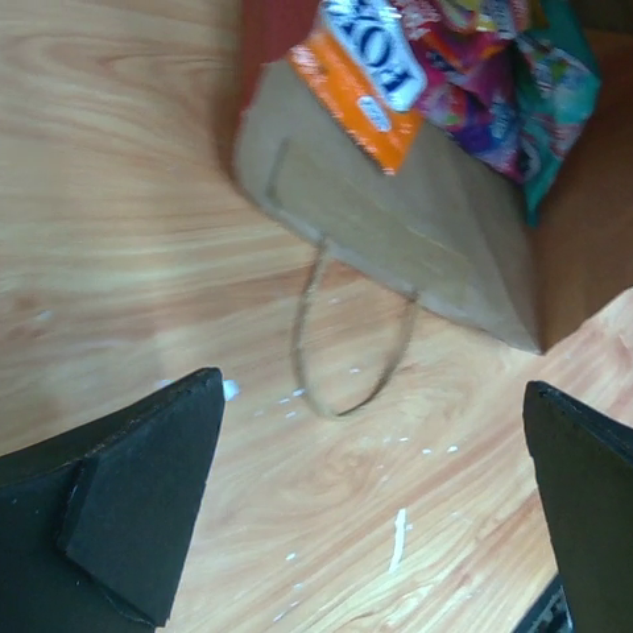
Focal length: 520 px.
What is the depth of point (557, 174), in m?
0.419
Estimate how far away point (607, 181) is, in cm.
37.6
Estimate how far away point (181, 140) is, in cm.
23.6
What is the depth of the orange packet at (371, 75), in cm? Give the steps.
Actual size ≈ 6.1 cm
Endpoints: (330, 112), (407, 45)
Size in the image = √((407 - 330)² + (112 - 45)²) = 102 px
Distance from the camera = focal length · actual size / size in the image = 520 · 6.1 / 102 = 31.1 cm
